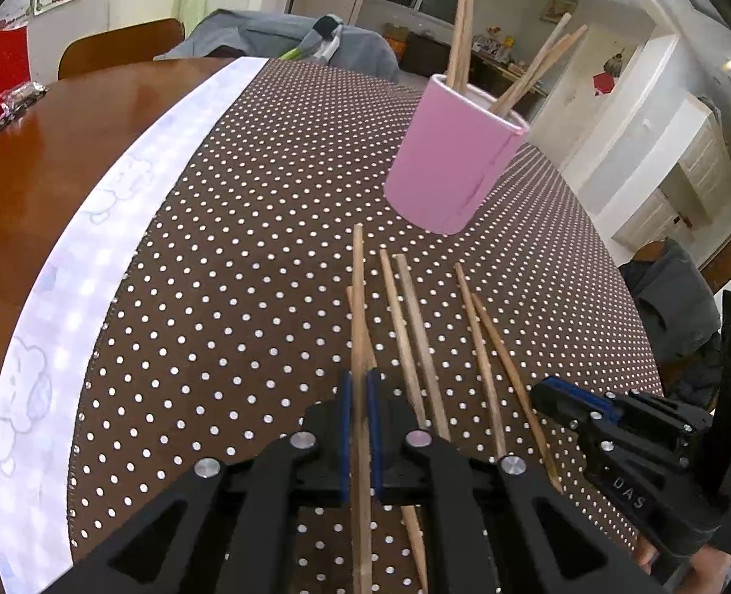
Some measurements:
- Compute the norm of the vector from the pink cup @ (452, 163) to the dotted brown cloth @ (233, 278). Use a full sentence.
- In the real scene, the pink cup @ (452, 163) and the dotted brown cloth @ (233, 278) are separated by 6.0 inches, point to point.
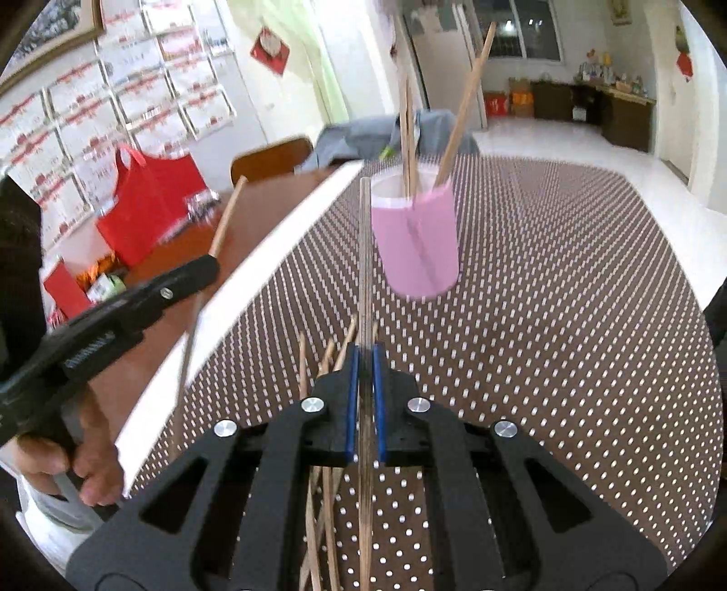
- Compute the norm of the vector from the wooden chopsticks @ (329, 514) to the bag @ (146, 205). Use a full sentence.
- In the real scene, the wooden chopsticks @ (329, 514) and the bag @ (146, 205) are separated by 36.2 inches, point to point.
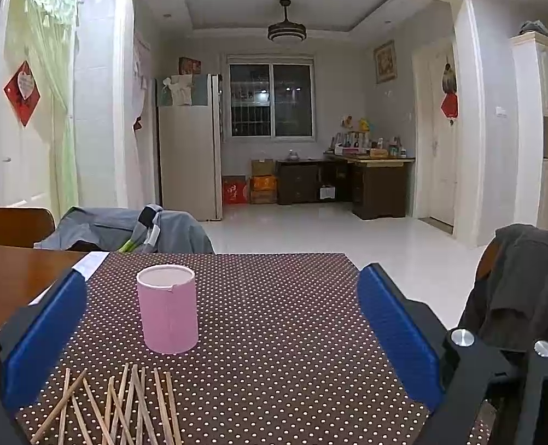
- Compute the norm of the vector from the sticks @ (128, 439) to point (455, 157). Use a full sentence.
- In the real scene, the sticks @ (128, 439) and point (455, 157) are separated by 150.1 inches, point to point.
